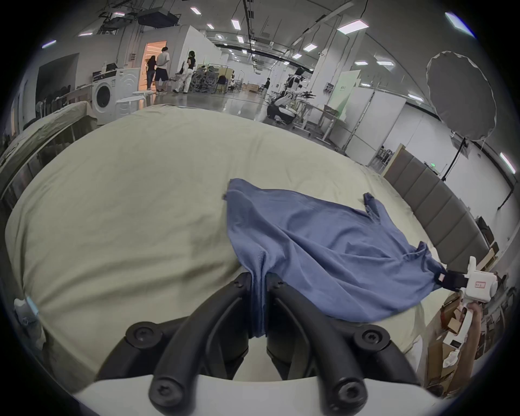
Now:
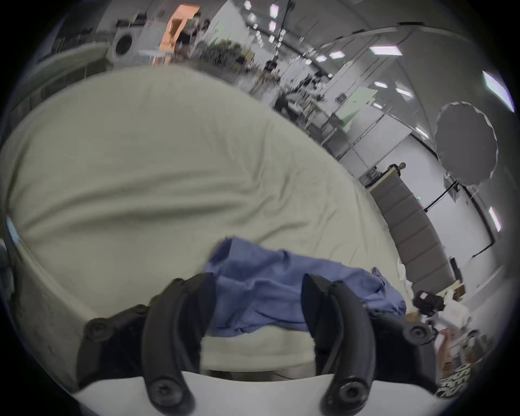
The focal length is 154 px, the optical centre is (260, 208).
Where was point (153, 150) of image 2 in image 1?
[123, 214]
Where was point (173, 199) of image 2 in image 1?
[144, 265]
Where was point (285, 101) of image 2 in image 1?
[275, 107]
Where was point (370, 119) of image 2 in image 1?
[363, 101]
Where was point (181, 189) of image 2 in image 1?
[150, 252]
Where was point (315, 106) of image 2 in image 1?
[306, 104]
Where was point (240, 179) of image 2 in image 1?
[214, 221]
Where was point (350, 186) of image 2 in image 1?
[360, 178]
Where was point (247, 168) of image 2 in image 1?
[224, 204]
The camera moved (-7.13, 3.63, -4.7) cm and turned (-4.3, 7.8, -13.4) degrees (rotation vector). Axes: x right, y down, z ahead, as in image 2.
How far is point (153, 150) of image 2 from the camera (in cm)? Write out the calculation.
Same point in image 1: (123, 214)
Lens distortion: too large to triangulate
Estimated depth ~ 20.6 cm
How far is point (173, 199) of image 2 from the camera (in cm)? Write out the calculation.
Same point in image 1: (144, 265)
Lens distortion: too large to triangulate
Estimated depth ~ 18.7 cm
